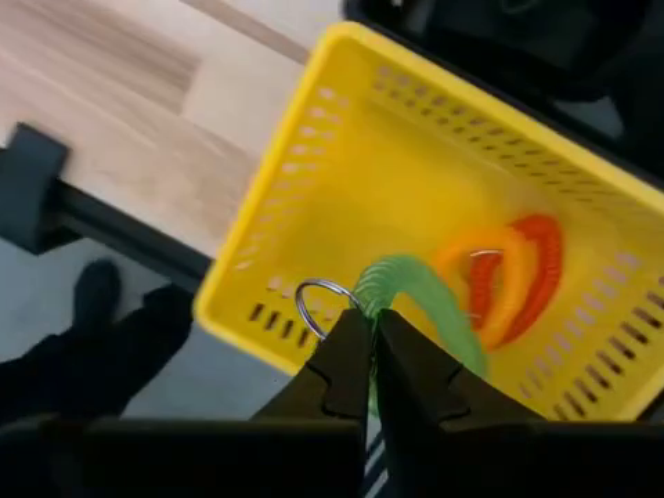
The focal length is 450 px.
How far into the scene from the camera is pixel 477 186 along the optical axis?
194 millimetres

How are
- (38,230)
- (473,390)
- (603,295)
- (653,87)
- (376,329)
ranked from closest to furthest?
(473,390) < (376,329) < (653,87) < (603,295) < (38,230)

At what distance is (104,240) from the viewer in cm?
22.1

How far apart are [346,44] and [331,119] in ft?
0.13

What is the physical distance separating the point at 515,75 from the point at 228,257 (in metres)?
0.13

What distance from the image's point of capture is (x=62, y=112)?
20.6cm

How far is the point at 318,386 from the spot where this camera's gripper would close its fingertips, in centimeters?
4.3

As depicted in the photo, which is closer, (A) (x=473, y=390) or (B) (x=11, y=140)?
(A) (x=473, y=390)

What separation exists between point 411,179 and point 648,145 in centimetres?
9.1

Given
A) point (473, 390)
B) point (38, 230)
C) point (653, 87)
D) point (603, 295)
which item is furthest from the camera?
point (38, 230)

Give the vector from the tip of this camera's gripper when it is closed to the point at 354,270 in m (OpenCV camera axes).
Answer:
(0.001, -0.009, 0.101)

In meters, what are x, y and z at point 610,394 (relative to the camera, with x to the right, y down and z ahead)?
(0.102, 0.054, 0.165)

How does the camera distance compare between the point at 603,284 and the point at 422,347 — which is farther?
the point at 603,284

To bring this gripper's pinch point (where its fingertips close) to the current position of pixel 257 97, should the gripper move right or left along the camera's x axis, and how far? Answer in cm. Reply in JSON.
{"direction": "left", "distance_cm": 4.1}

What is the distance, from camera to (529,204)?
0.635ft

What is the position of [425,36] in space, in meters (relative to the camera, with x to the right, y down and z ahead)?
(0.036, -0.081, 0.172)

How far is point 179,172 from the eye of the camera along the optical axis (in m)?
0.21

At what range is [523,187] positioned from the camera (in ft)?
0.63

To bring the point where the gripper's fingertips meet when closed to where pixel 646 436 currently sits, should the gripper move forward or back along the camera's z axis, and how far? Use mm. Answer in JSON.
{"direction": "back", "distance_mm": 74}

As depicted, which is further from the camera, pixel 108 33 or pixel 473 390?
pixel 108 33

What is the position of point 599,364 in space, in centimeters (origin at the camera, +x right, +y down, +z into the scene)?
(10.4, 4.5, 17.4)

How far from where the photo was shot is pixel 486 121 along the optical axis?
14.3cm

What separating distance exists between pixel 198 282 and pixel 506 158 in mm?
152

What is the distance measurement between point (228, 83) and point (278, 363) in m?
0.12

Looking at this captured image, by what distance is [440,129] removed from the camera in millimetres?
185

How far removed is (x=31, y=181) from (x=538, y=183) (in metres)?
0.23

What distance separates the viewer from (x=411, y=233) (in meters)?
0.20
